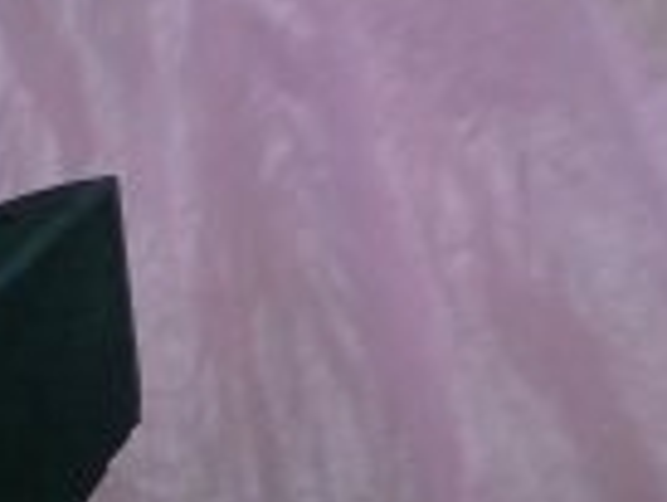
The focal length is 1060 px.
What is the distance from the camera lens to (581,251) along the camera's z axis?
167mm

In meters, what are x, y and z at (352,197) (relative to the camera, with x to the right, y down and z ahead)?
(0.004, -0.009, 0.171)

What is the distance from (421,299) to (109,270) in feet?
0.231

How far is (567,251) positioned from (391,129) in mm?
36

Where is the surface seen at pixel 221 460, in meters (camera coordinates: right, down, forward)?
(-0.014, 0.028, 0.148)

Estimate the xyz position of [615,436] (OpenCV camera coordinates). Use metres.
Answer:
(0.041, 0.027, 0.150)

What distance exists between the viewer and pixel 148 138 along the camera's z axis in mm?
175

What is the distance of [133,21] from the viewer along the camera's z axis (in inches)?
7.34

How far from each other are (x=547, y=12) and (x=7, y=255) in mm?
137

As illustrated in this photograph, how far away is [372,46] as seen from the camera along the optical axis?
18.8cm

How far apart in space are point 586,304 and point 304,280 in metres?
0.043

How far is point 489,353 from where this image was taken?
15.7 centimetres

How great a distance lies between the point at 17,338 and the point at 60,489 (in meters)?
0.016

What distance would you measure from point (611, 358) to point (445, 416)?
0.027 meters

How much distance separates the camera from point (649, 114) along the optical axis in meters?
0.184

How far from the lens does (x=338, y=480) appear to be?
0.482 feet

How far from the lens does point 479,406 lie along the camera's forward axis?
152 millimetres

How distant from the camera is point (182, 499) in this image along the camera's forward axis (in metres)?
0.145
